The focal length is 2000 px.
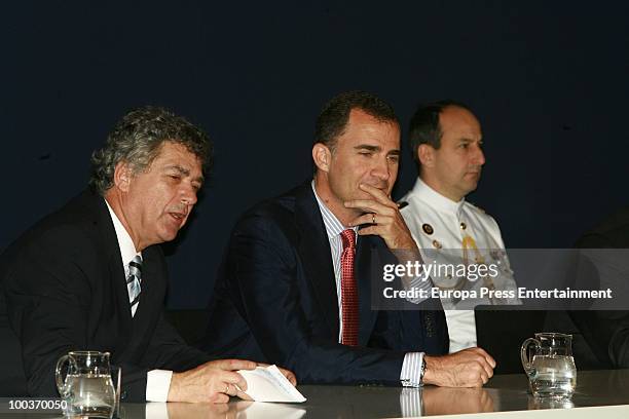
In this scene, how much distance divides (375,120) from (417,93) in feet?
8.76

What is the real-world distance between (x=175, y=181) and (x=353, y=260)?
94 cm

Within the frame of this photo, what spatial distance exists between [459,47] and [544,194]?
3.12 feet

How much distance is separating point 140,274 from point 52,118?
6.26 ft

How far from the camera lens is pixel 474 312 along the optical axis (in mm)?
8016

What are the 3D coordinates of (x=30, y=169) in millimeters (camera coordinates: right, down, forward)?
(-1034, -144, 7277)

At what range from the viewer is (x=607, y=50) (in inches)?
404

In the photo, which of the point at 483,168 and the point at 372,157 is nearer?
the point at 372,157

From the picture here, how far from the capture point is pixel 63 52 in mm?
7395

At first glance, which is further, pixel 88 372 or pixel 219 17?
pixel 219 17

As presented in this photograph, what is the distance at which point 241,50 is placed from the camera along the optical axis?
26.9 ft

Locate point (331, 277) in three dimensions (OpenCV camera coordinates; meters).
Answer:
(0.05, 0.21, 6.16)

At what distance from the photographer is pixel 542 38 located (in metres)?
9.94

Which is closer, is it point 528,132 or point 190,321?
point 190,321

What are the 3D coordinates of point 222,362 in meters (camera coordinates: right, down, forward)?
(-0.21, 0.35, 4.62)

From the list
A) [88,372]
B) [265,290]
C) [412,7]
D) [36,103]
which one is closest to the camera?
[88,372]

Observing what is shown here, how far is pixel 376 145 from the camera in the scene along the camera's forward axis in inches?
255

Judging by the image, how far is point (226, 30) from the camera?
26.7 ft

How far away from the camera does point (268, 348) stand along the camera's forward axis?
5.75 meters

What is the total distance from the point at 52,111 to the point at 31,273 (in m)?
2.52

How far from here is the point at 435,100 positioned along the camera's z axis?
9258 millimetres

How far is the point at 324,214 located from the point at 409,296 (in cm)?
43

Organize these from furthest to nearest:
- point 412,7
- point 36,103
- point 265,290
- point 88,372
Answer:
point 412,7 > point 36,103 > point 265,290 > point 88,372
